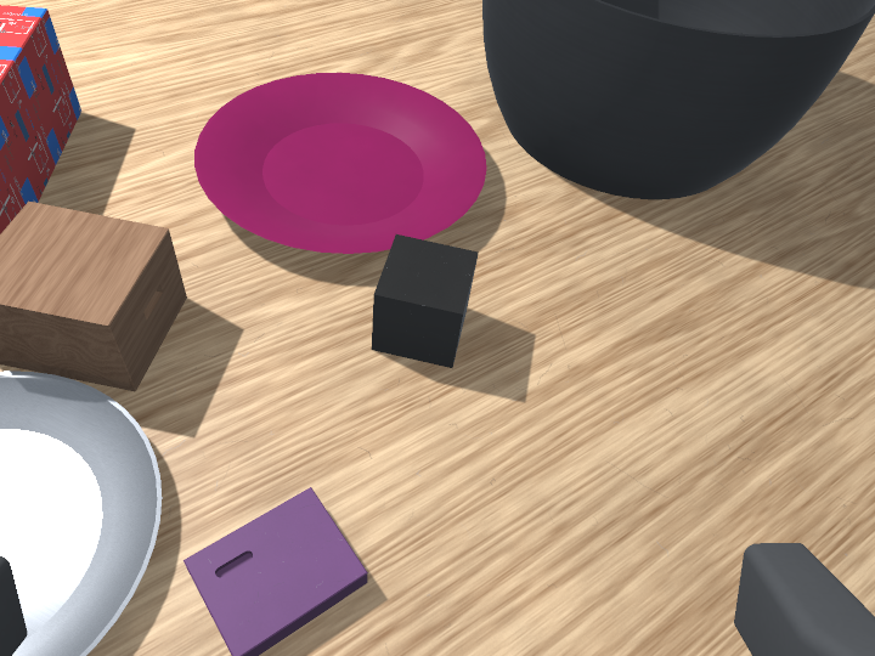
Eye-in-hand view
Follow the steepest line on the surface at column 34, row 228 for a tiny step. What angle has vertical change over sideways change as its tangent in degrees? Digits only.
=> 0
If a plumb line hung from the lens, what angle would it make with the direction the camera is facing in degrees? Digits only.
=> 40
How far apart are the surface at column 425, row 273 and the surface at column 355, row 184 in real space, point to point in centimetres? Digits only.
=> 13.9
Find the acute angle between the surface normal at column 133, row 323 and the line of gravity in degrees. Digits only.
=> 90
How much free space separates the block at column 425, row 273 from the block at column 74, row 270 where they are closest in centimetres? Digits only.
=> 11.4
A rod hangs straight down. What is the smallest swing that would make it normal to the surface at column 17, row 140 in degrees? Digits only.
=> 90
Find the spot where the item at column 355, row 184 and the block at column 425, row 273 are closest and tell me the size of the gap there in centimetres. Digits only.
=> 1.5
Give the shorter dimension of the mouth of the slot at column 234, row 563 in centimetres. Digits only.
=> 0.5
